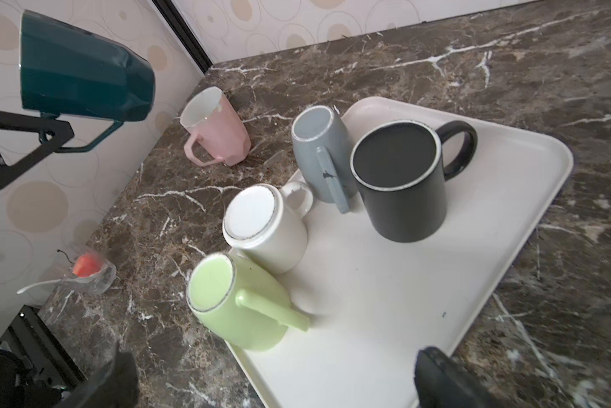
(1) Is the light green mug near (x=237, y=298) sitting left or right of the teal mug near (x=84, y=76) in the photo?
Solution: right
(2) Compared to the light green mug near (x=237, y=298), is the dark mug near (x=397, y=161) more to the left or to the right in this photo?
Solution: right
(3) Is the dark mug near (x=397, y=161) over 20 centimeters across? Write 1 for yes and 0 for no.
Solution: 0
(4) What vertical direction in the picture is the dark mug near (x=397, y=161) from the light green mug near (x=237, y=298), up or down?
Solution: up
(5) Should the teal mug near (x=84, y=76) go down or up in the frame in order to reach the dark mug near (x=397, y=161)?
Solution: down
